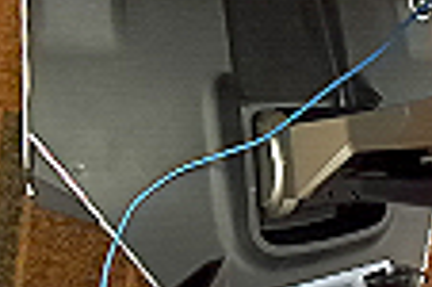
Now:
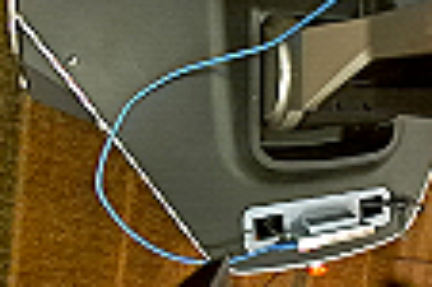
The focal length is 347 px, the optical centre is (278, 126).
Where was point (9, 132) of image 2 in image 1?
[9, 235]
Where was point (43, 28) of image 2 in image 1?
[51, 140]
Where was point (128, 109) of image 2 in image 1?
[131, 210]
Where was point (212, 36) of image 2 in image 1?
[208, 135]
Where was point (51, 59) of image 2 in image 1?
[59, 169]
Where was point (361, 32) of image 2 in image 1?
[341, 130]
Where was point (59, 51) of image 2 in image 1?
[66, 162]
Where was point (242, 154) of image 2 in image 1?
[243, 243]
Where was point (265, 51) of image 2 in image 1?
[257, 147]
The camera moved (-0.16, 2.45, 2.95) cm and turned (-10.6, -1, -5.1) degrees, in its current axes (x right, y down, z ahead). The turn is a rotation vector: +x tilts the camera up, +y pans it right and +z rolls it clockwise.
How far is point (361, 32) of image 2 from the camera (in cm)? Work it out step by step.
Same point in image 1: (341, 130)
Lens distortion: small
Corrected for the turn = (341, 130) rotated by (10.6, 1, 5.1) degrees = (350, 71)
Disparity in y = 71 - 32 = 39 px
Pixels from centre = 71 - 126 = -55 px
Depth = (focal length * move down - pixels from centre * move ahead) / disparity = (347 * 2.45 - (-55) * 2.95) / 39 = (850.15 - (-162.25)) / 39 = 1012.4 / 39 = 26.0 cm
